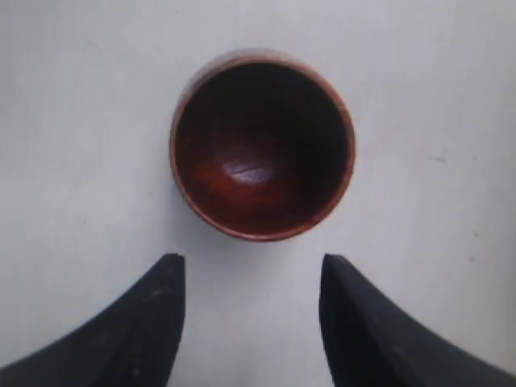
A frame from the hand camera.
[request] I'm about to grab the wooden cup. How wide is it? Give it in millimetres. Roughly is fine.
[reply] about 66 millimeters
[request] What depth would a depth sensor at the camera report for the wooden cup? Give it in millimetres. Roughly is fine.
[reply] about 203 millimeters
